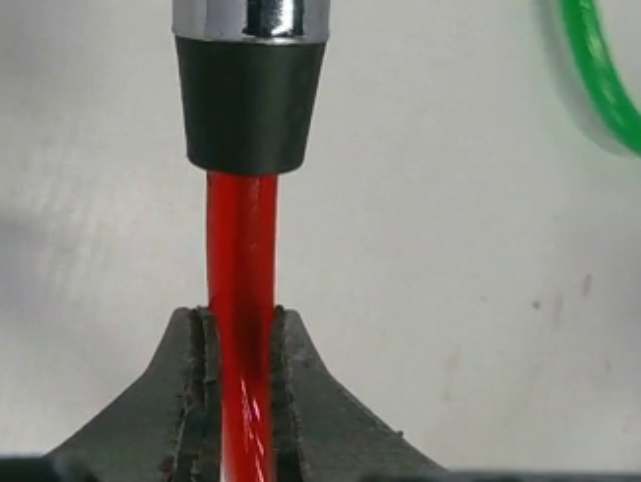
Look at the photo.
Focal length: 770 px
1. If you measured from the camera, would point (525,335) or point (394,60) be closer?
point (394,60)
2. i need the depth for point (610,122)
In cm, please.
31.7 cm, roughly.
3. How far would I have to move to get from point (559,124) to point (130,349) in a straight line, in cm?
Estimated: 20.1 cm.
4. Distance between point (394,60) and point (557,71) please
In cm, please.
approx 9.1 cm
